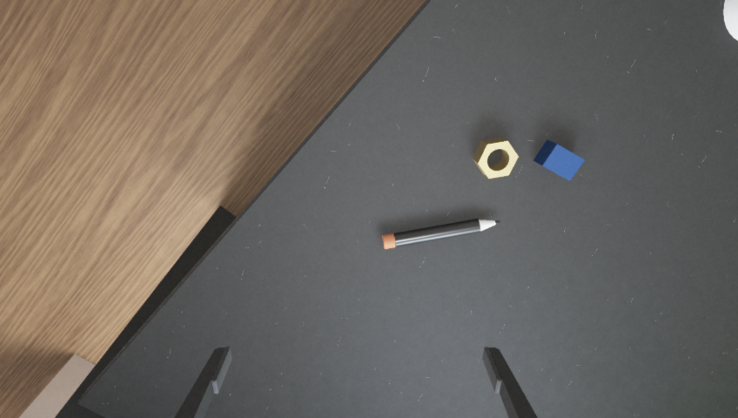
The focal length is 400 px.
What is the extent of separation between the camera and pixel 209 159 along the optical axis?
1164 mm

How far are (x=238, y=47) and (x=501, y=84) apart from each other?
0.858m

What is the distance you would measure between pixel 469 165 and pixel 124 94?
3.406 feet

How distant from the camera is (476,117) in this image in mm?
432

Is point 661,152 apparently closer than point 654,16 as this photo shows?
No

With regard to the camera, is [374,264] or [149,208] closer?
[374,264]

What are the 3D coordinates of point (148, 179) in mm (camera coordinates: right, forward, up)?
(-651, 1174, 86)

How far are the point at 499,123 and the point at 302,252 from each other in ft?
0.887

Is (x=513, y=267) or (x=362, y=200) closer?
(x=362, y=200)

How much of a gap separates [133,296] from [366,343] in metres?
1.103

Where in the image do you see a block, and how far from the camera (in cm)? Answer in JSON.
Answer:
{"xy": [559, 159], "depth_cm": 43.2}

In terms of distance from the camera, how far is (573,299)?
1.742ft

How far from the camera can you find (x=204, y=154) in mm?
1158

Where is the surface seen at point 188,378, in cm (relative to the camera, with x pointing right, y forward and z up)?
(-24.3, 53.6, -22.8)

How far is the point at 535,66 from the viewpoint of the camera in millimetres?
417

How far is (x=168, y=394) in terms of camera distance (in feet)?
1.782

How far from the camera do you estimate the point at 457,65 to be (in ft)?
1.349

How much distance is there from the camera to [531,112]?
43.5cm

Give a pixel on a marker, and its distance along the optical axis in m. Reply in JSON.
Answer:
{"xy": [436, 232], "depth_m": 0.463}

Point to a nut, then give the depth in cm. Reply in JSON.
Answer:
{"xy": [502, 164], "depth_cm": 44.4}
